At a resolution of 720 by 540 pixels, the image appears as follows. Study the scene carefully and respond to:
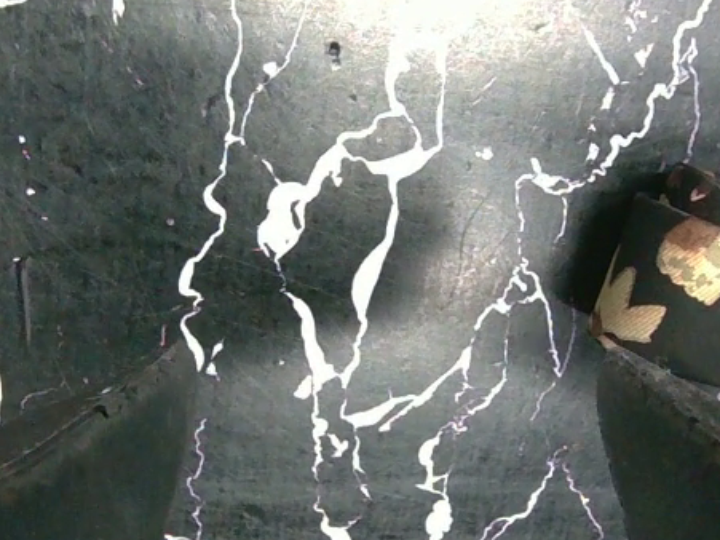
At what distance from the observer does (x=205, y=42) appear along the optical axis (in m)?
0.17

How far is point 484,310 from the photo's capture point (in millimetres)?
202

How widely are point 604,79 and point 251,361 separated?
12.5cm

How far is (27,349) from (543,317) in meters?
0.14

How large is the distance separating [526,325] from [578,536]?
0.09 metres

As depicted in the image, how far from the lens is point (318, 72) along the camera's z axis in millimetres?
174

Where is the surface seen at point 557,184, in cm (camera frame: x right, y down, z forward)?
(5.7, -2.4, 19.4)

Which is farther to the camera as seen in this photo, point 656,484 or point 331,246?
point 331,246

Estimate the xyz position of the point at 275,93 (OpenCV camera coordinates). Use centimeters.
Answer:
(-2.1, -4.4, 17.4)

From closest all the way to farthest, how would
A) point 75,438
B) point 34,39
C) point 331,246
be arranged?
point 75,438
point 34,39
point 331,246

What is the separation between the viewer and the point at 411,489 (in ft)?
0.71

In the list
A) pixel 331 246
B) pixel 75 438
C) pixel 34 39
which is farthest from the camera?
pixel 331 246

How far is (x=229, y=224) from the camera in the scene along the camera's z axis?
18.2 centimetres

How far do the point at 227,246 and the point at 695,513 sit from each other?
0.418 feet

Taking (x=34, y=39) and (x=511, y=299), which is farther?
(x=511, y=299)

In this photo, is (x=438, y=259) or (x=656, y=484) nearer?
(x=656, y=484)

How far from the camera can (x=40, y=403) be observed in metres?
0.19

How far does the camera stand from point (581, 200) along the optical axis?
0.20 meters

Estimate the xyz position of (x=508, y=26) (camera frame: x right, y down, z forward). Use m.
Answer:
(0.039, -0.064, 0.179)

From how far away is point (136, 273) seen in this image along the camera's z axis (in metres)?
0.18

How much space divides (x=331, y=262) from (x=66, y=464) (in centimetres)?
10.4

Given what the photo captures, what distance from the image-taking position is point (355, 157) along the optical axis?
18.2 cm

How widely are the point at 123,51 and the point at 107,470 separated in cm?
10.2
